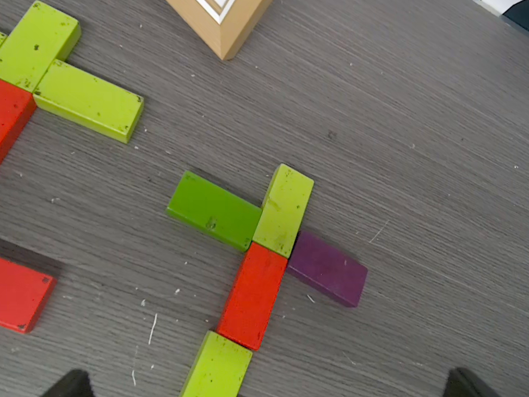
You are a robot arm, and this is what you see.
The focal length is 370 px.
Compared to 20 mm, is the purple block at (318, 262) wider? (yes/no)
yes
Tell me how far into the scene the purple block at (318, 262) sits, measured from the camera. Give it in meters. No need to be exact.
I'd estimate 0.26 m.
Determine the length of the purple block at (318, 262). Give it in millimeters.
I'd say 59 mm.
